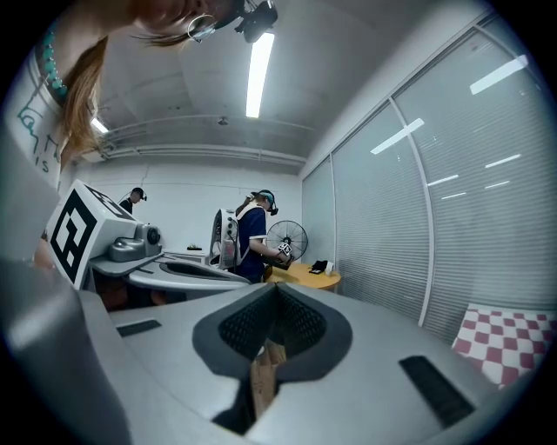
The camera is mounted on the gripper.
Which of these is closer to the viewer: the surface at (338, 225) or the surface at (351, 253)?
=> surface at (351, 253)
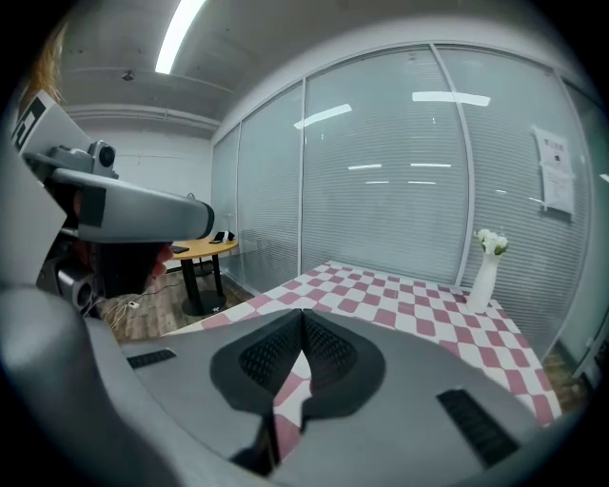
Which of these is closer to the viewer: the surface at (253, 252) or the surface at (191, 224)?
=> surface at (191, 224)
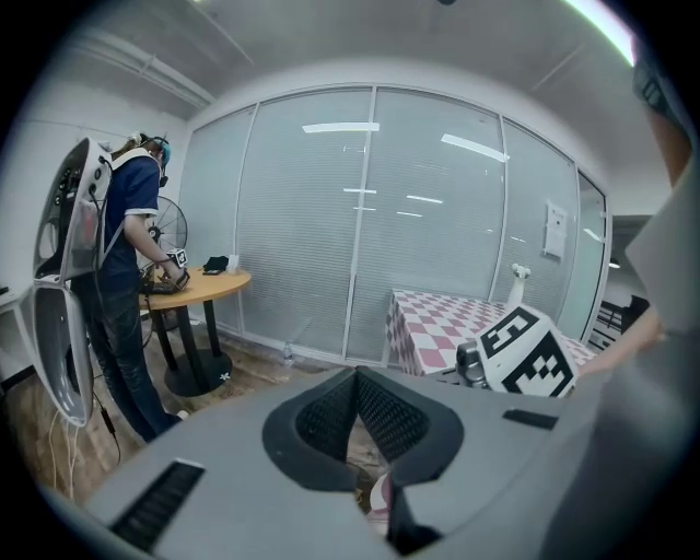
Which of these is closer to the viewer: the surface at (245, 289) or the surface at (378, 133)?
=> surface at (378, 133)
